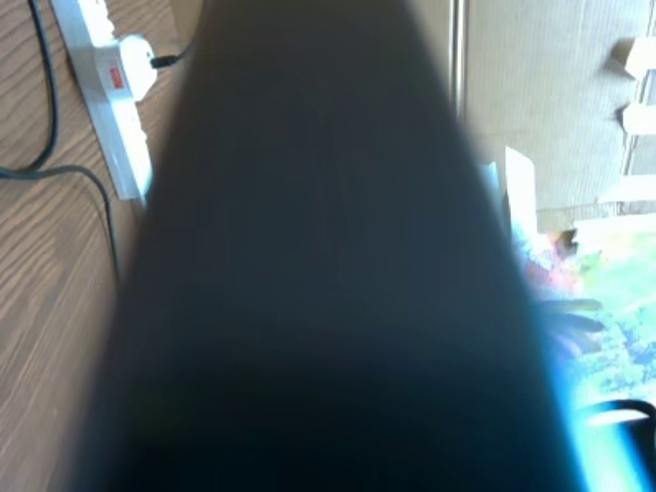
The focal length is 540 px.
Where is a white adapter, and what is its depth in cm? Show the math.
Location: (109, 60)
Edge pixels: (83, 93), (153, 69)
Span in the image = sqrt((153 - 83)^2 + (93 - 69)^2) = 74 px
Physical span ≈ 6.4 cm
Distance = focal length * physical span / span in the image = 540 * 6.4 / 74 = 46.7 cm
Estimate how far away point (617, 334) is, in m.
1.21
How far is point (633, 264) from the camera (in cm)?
110.9
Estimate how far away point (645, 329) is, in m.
1.20
